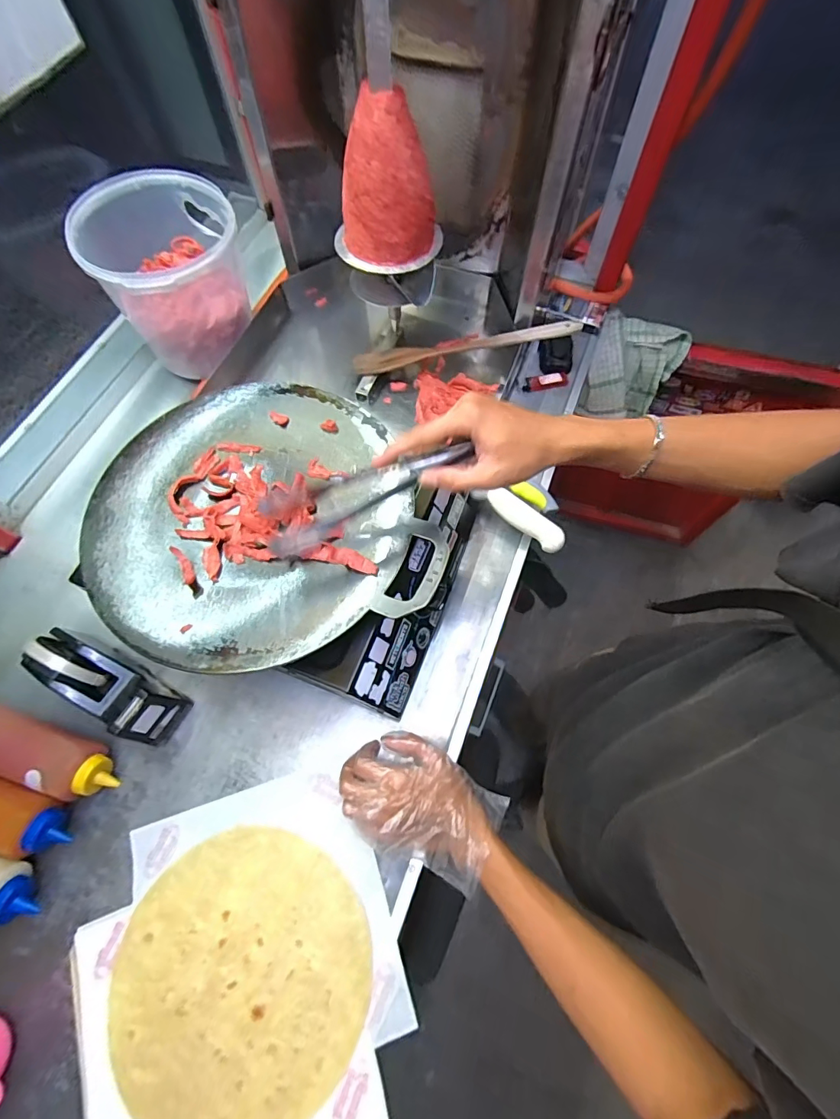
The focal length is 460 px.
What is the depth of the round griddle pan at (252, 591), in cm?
48.9
